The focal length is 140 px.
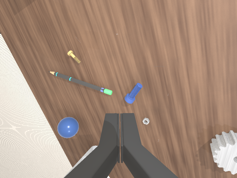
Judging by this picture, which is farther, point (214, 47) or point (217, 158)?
point (217, 158)

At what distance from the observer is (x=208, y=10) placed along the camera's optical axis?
151 millimetres

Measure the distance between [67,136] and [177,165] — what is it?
0.709ft

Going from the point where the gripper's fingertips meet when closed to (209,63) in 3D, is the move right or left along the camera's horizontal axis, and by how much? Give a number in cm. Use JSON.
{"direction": "right", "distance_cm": 11.0}

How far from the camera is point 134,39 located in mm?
192

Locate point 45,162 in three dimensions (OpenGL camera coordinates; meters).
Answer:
(-1.080, -1.085, -2.051)

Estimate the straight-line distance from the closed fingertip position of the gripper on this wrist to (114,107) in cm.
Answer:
14.9

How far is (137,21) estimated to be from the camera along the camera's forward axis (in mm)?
182

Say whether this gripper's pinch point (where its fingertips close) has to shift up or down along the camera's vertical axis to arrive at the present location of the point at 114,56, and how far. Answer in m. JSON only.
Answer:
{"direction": "up", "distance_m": 0.075}

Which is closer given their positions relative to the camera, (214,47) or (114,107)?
(214,47)

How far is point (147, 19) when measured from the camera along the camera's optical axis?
0.577ft

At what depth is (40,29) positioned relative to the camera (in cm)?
24.5

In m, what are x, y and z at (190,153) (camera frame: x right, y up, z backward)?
(0.121, -0.108, -0.234)

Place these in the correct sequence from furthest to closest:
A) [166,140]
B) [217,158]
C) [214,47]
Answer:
1. [166,140]
2. [217,158]
3. [214,47]

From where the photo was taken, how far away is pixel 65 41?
9.25 inches

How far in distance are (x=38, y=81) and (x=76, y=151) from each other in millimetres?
199

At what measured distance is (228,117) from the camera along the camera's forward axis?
0.615ft

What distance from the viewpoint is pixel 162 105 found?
21.7 centimetres

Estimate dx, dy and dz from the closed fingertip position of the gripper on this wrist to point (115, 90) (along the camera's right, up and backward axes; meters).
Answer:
(-0.006, 0.022, -0.132)

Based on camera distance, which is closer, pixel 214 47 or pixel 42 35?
pixel 214 47

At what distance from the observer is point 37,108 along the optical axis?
154.8 cm

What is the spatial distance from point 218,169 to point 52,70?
0.34 metres

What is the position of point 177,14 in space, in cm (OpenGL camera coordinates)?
(6.9, 8.7, -16.2)

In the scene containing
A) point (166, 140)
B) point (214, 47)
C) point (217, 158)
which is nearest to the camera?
point (214, 47)

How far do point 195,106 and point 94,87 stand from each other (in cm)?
15.9

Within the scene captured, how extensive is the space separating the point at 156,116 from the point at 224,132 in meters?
0.09

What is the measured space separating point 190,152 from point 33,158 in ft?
8.38
